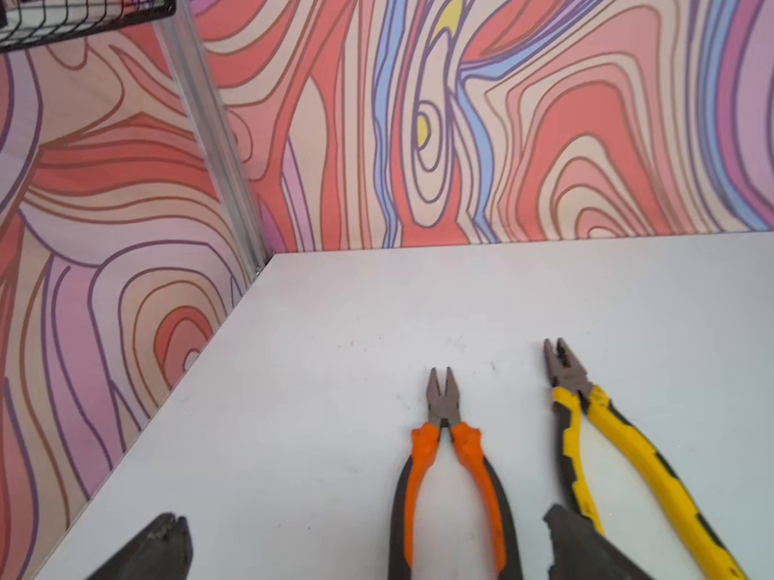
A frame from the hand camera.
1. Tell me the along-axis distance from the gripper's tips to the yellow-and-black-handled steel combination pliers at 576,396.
It's 15.9 cm.
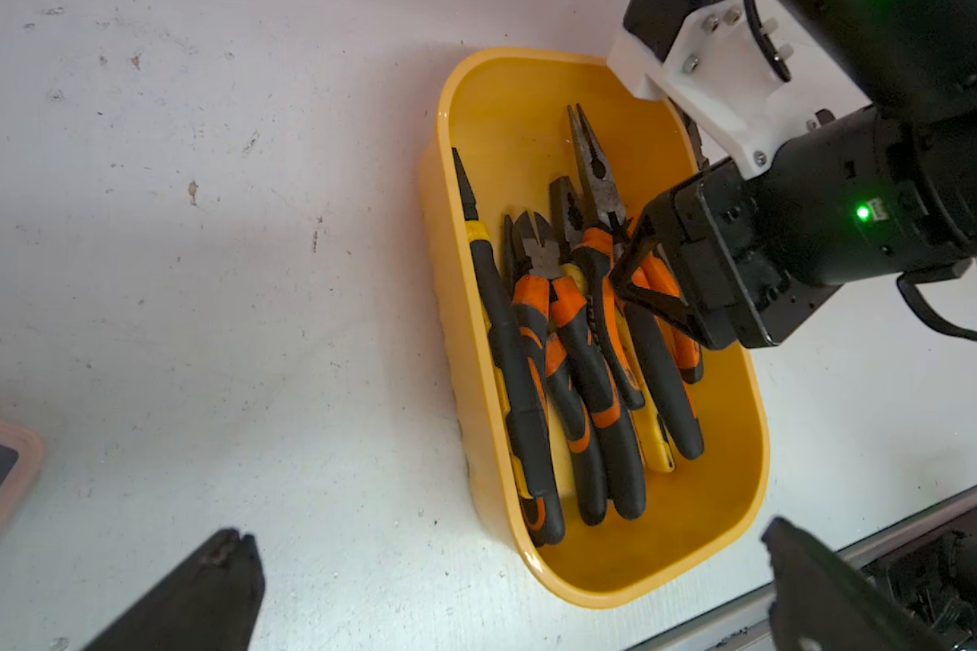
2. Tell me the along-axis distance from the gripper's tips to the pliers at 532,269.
It's 19.0 cm.
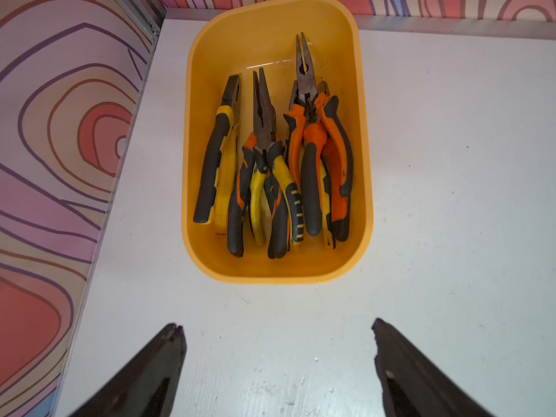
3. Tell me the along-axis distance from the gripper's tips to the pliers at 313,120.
It's 17.9 cm.
